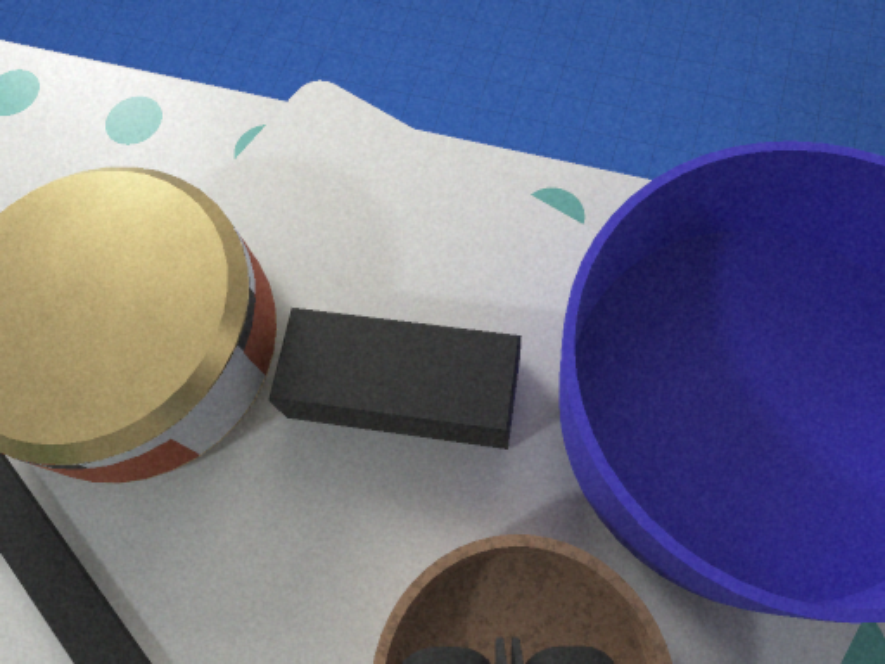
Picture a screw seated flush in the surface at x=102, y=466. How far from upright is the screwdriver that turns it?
roughly 89°

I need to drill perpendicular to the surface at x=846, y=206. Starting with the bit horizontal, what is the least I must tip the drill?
roughly 3°

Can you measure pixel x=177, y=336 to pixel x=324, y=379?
roughly 4 cm

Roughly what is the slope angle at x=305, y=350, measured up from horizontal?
roughly 0°

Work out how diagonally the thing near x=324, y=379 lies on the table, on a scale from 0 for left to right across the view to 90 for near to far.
roughly 9°

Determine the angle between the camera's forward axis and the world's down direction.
roughly 21°

